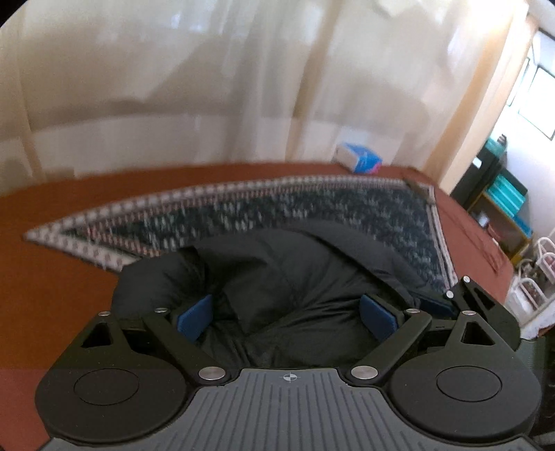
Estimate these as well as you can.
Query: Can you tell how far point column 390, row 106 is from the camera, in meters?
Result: 0.680 meters
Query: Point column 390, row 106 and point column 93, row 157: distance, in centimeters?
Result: 79.4 centimeters
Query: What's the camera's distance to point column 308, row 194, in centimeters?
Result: 52.8 centimeters
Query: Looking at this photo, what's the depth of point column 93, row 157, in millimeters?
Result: 370 millimeters
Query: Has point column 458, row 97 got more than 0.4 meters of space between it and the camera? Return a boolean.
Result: true
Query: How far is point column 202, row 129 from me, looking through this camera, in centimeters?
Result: 47.2 centimeters
